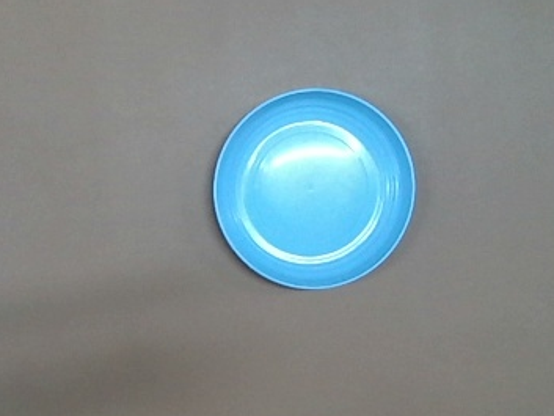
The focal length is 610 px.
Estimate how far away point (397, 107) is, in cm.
61.3
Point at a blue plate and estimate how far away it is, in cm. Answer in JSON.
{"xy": [314, 170], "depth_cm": 61.5}
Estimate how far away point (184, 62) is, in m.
0.617
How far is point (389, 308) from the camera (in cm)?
62.9
